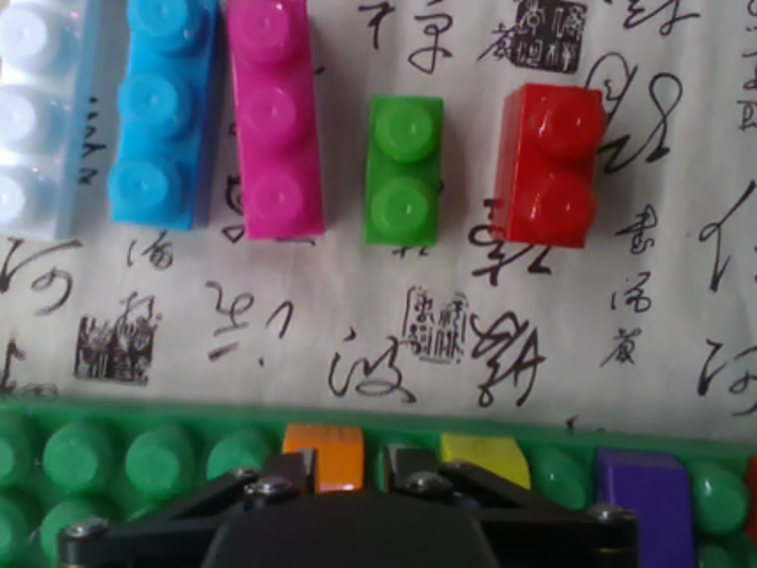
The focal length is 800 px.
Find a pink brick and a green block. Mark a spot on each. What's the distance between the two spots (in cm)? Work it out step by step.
Pink brick: at (269, 20), depth ≈ 28.7 cm
Green block: at (405, 117), depth ≈ 31.1 cm
Gap across the image ≈ 5.9 cm
Depth gap = 31.1 − 28.7 = 2.4 cm
Total distance = √(gap across the image² + depth gap²) = √(5.9² + 2.4²) = 6.4 cm
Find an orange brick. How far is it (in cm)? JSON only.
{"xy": [335, 441], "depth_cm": 31.4}
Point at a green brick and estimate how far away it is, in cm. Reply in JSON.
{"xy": [9, 468], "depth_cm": 31.2}
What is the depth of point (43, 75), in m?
0.32
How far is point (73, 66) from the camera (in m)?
0.32
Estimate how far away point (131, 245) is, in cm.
34.7
